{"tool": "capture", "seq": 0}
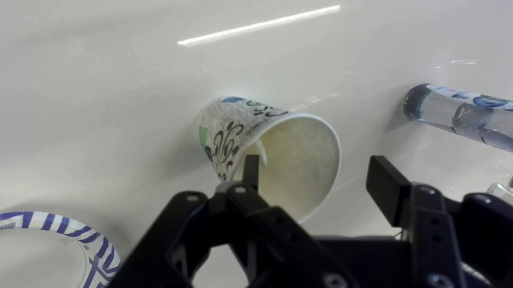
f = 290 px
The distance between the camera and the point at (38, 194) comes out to 232 mm.
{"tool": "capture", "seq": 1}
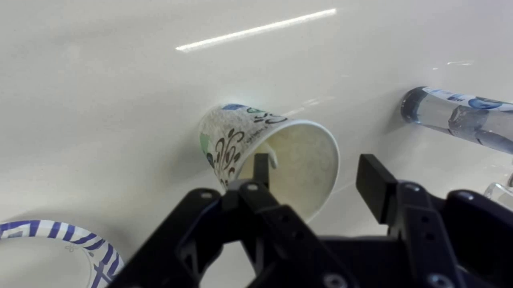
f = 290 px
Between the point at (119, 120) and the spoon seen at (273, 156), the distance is 133 mm.
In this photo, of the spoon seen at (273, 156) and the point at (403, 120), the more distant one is the point at (403, 120).
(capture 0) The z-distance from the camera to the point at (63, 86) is 213 mm.
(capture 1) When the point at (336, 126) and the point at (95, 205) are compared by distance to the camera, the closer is the point at (95, 205).
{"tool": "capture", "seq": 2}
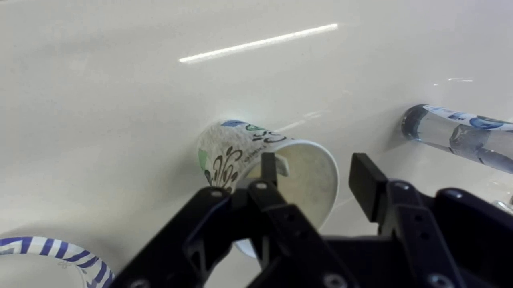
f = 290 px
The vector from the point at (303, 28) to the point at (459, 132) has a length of 219 mm.
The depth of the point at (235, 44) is 260 mm.
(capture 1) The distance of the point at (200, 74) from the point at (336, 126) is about 184 mm.
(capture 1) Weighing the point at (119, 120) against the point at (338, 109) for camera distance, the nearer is the point at (119, 120).
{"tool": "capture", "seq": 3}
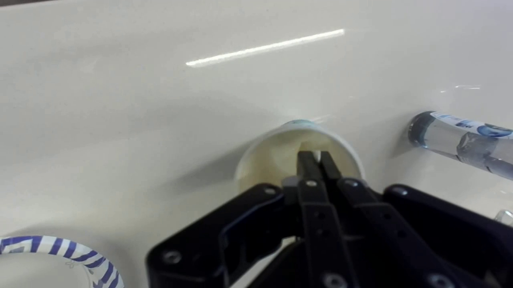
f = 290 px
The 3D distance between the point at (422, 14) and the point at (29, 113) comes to 405 mm.
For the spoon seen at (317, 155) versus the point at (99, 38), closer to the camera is the spoon seen at (317, 155).
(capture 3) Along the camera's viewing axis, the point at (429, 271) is 72 mm out.
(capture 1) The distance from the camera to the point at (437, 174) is 528 mm.
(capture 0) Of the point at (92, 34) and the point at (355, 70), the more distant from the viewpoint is the point at (355, 70).
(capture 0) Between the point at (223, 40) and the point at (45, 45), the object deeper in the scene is the point at (223, 40).
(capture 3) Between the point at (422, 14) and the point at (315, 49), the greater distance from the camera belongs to the point at (422, 14).
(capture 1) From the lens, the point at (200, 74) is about 259 mm away.
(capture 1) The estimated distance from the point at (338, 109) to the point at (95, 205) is 274 mm.
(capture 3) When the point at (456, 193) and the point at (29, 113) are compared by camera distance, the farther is the point at (456, 193).
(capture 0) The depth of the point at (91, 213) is 258 mm.
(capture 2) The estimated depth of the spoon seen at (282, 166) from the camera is 234 mm.
